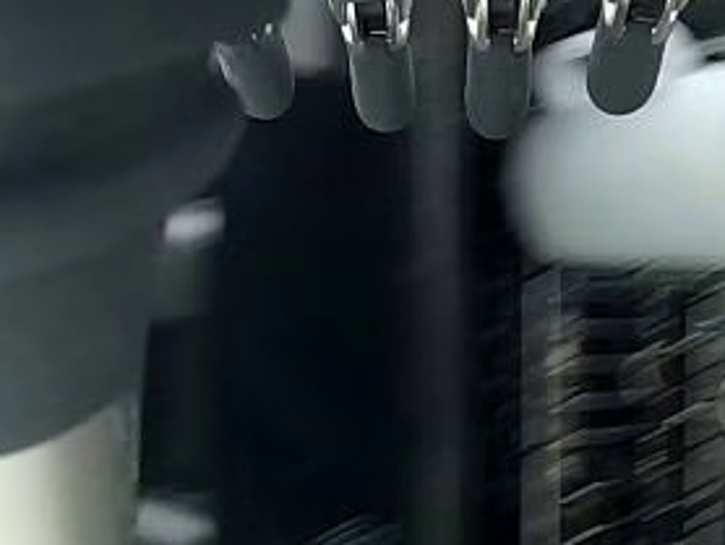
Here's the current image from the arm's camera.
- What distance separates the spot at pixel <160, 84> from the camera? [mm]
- 62 mm
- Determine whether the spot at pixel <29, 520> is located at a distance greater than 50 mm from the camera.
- yep
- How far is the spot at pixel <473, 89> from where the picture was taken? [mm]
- 169 mm
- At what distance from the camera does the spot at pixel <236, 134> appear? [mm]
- 75 mm
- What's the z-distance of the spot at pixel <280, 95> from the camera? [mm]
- 171 mm
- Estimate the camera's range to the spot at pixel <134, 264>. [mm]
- 71 mm
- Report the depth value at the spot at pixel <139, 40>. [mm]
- 58 mm
